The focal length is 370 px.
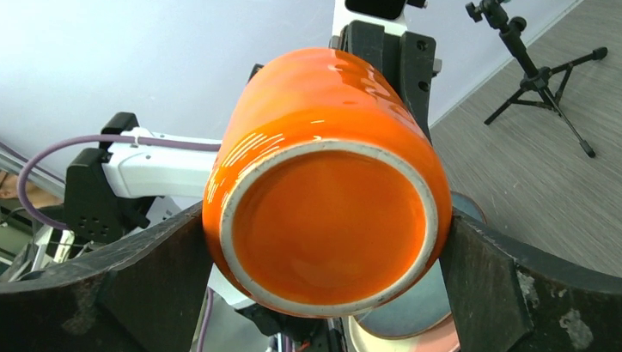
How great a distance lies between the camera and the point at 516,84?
1.999 ft

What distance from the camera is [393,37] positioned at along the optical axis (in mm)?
240

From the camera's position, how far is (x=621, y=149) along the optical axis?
1.364ft

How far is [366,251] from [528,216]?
0.423 metres

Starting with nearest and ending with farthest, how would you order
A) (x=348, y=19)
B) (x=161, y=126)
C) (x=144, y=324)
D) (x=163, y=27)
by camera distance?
1. (x=144, y=324)
2. (x=348, y=19)
3. (x=163, y=27)
4. (x=161, y=126)

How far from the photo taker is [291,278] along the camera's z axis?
0.412ft

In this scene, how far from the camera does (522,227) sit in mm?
454

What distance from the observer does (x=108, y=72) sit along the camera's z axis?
2.247 ft

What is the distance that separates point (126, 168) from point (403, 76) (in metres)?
0.285

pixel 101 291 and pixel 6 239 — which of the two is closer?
pixel 101 291

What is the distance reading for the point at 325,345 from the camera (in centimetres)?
56.8

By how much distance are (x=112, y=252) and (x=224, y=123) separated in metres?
0.688

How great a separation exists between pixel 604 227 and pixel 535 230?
0.235 feet

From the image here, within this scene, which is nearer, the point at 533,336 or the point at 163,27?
the point at 533,336

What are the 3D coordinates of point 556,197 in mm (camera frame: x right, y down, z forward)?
(306, 26, 444)

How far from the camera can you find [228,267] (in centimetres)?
12.1

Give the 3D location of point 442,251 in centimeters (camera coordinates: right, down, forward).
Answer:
(4.8, 2.8, 13.4)

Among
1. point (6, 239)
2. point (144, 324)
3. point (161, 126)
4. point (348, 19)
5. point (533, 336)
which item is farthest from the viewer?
point (6, 239)

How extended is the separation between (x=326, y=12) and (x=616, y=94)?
0.469m

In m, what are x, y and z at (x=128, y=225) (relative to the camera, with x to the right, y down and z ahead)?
(-0.200, 0.054, 0.420)

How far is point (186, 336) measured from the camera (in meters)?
0.122

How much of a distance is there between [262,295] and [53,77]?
743 millimetres
